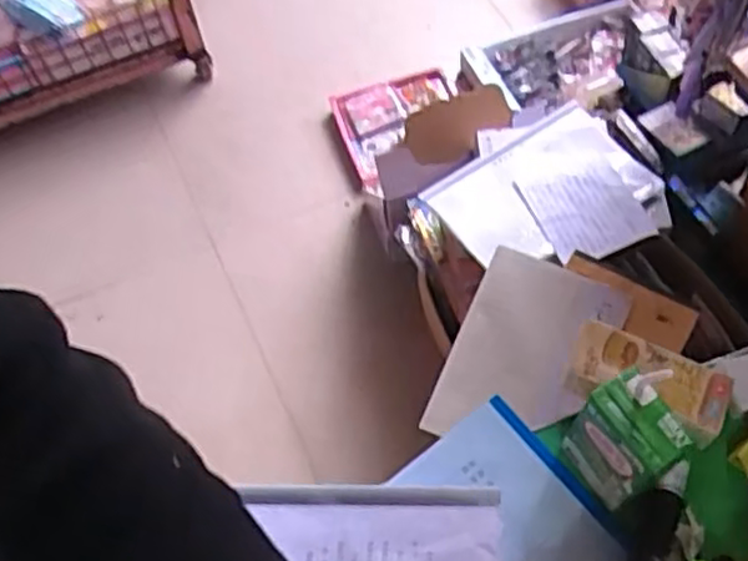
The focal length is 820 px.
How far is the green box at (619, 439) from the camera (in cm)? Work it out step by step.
Opposite edges: (569, 467), (671, 371)
Physical size ≈ 9.6 cm
Size in pixels = √((671 − 569)² + (467 − 371)²) = 140 px
Distance = focal length × physical size ÷ size in pixels = 820 × 9.6 ÷ 140 = 56.2 cm
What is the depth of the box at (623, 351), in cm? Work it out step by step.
Opposite edges: (573, 351), (725, 417)
Physical size ≈ 12.2 cm
Size in pixels = √((725 − 573)² + (417 − 351)²) = 166 px
Distance = focal length × physical size ÷ size in pixels = 820 × 12.2 ÷ 166 = 60.3 cm
